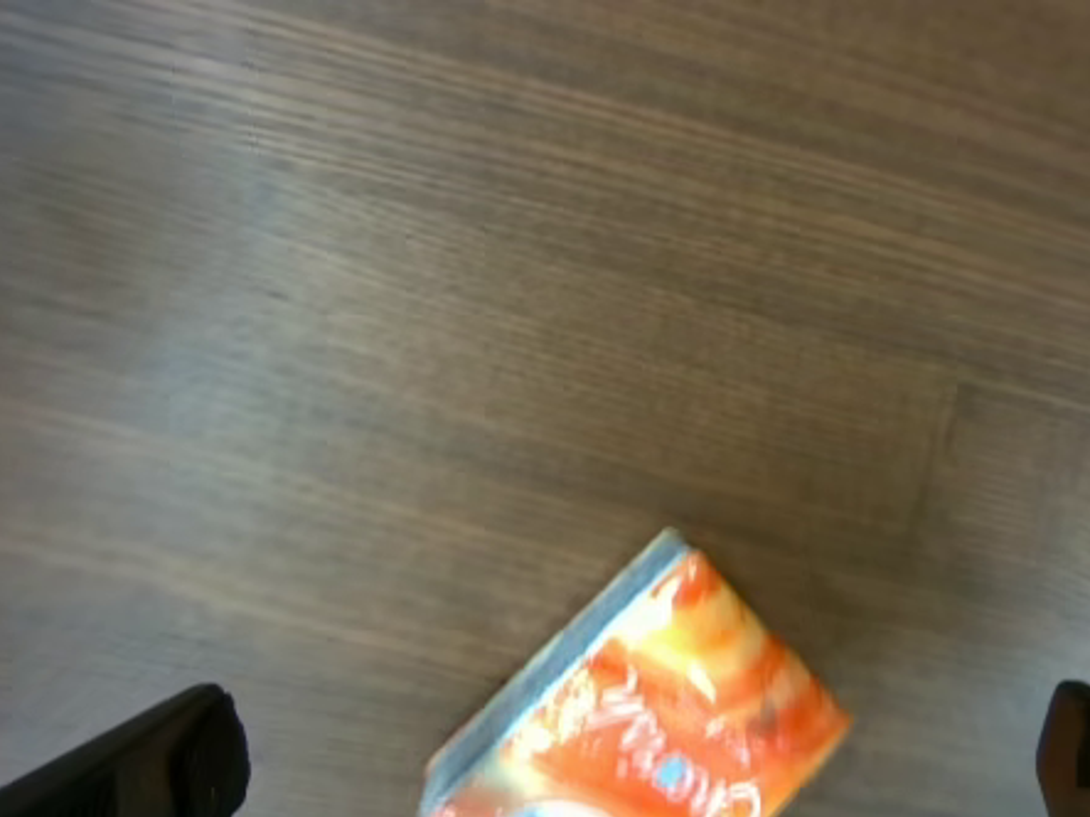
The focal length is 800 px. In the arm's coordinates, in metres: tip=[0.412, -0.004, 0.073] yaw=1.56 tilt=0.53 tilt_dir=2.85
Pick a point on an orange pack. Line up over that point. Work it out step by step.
Orange pack: pixel (645, 746)
Spot straight below the gripper: (592, 637)
Offset right in the image: about 0.010 m
Offset up in the image: about -0.021 m
Image right, in the arm's axes = (cos(yaw), sin(yaw)) = (cos(1.56), sin(1.56)) = (0.011, 1.000)
Image up, in the arm's axes = (-sin(yaw), cos(yaw)) = (-1.000, 0.011)
Move = offset right * image right + offset up * image up = 0.010 * (0.011, 1.000) + (-0.021) * (-1.000, 0.011) = (0.021, 0.010) m
New position = tip + move = (0.412, -0.004) + (0.021, 0.010) = (0.433, 0.006) m
Length of the move = sqrt(0.021^2 + 0.010^2) = 0.023 m
Lined up before the move (within 0.02 m)? 0.023 >= 0.02, so no
